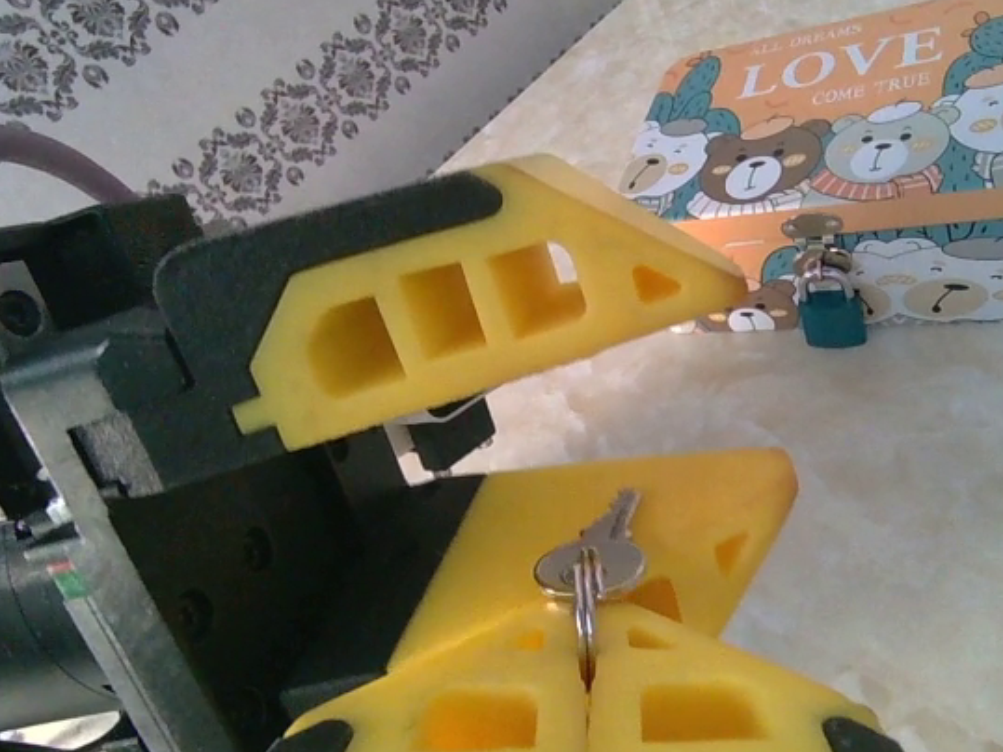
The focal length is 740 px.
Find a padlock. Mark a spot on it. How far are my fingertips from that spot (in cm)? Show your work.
Where the fingertips would meet: at (582, 641), depth ≈ 9.3 cm
Padlock: at (830, 319), depth ≈ 30.2 cm
Forward = object depth − fingertip depth = 30.2 − 9.3 = 20.9 cm
Right of the fingertips ≈ 10.4 cm
Down from the fingertips ≈ -5.4 cm
Straight-line distance = √(forward² + right² + down²) = √(20.9² + 10.4² + (-5.4)²) = 24.0 cm
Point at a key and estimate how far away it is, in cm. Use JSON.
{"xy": [624, 563], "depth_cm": 9.6}
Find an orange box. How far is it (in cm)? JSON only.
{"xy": [925, 123], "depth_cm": 27.0}
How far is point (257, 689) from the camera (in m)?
0.100
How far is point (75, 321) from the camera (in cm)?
10.6
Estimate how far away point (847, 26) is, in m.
0.331
